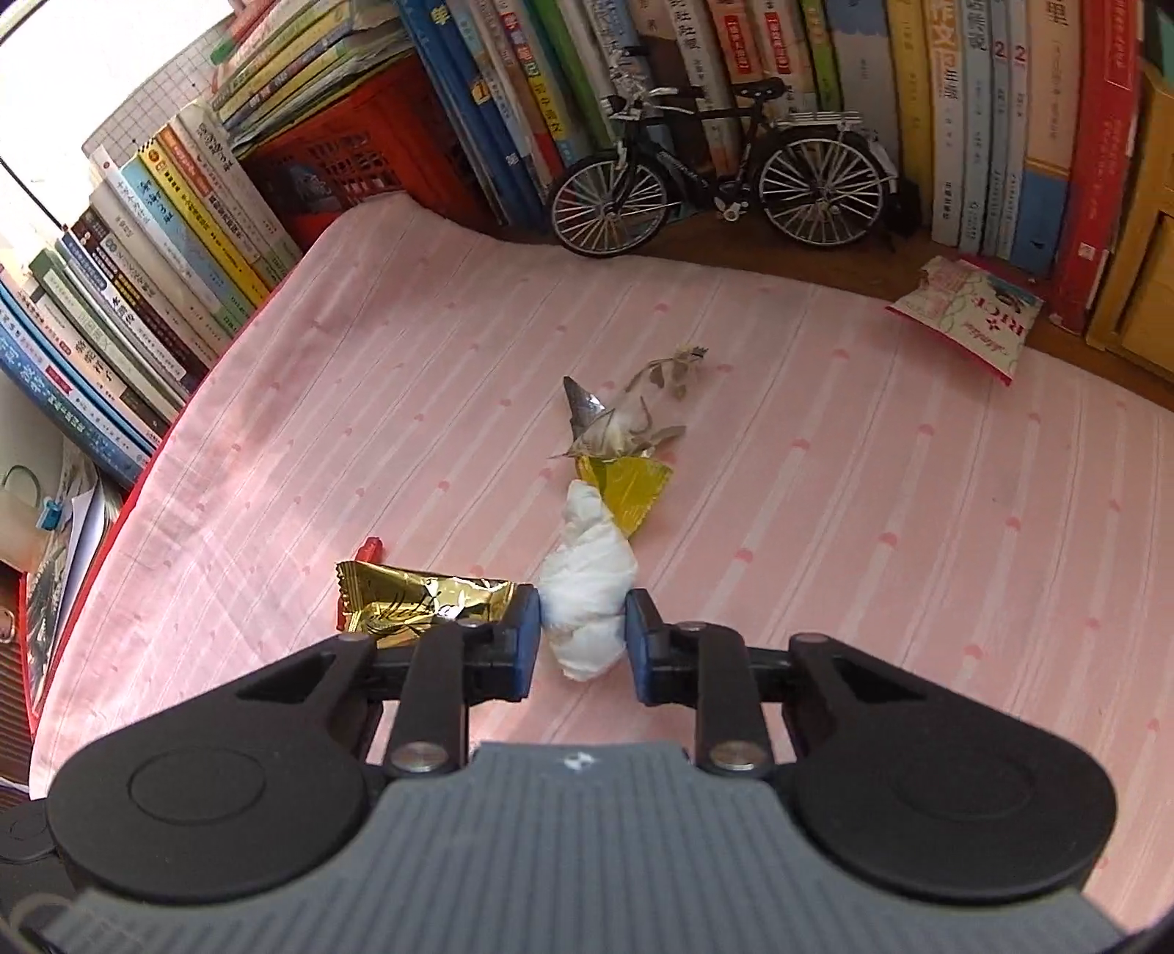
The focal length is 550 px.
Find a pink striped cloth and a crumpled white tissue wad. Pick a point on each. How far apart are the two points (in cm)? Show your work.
Pink striped cloth: at (844, 470), depth ≈ 18.0 cm
Crumpled white tissue wad: at (587, 588), depth ≈ 13.3 cm
Offset across the image ≈ 9.6 cm
Depth offset = 18.0 - 13.3 = 4.7 cm
Straight-line distance = √(offset across the image² + depth offset²) = √(9.6² + 4.7²) = 10.7 cm
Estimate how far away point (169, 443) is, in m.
0.29
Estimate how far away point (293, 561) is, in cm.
25.2
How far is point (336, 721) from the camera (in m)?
0.06
